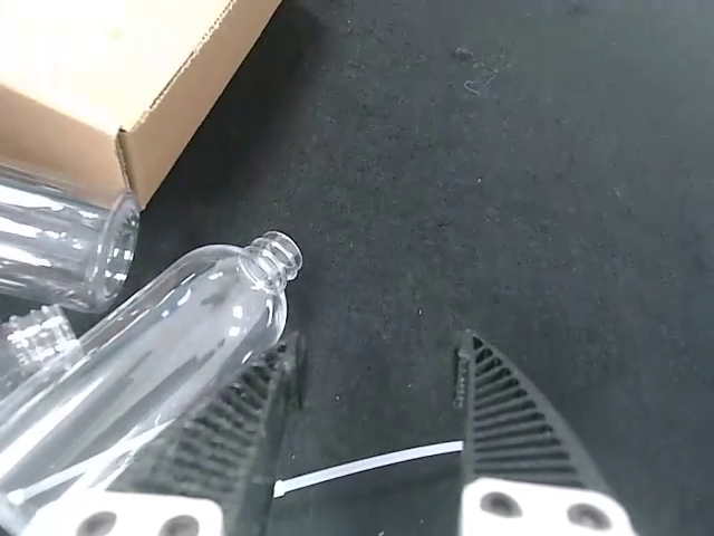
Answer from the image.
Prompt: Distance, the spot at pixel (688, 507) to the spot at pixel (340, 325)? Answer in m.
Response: approx. 0.159m

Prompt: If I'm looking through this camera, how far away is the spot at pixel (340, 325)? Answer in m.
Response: approx. 0.199m

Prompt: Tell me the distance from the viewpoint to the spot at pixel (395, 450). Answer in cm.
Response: approx. 18.6cm

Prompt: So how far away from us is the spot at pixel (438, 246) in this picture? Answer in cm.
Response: approx. 22.2cm

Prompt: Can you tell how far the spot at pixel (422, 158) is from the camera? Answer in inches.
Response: approx. 9.3in

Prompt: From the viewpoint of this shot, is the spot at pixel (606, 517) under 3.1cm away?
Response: no

